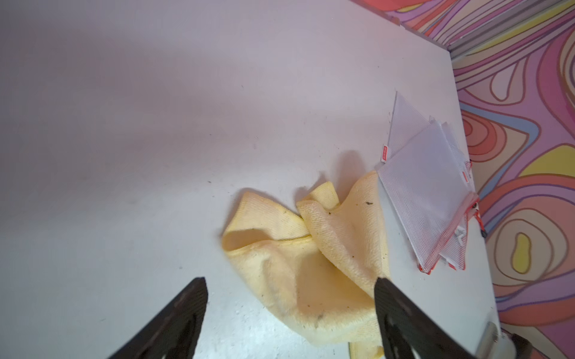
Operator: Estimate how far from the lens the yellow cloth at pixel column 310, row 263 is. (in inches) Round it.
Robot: approximately 9 inches
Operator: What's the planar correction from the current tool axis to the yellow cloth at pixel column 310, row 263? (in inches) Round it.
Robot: 1 inch right / 4 inches down
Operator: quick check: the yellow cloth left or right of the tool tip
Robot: right
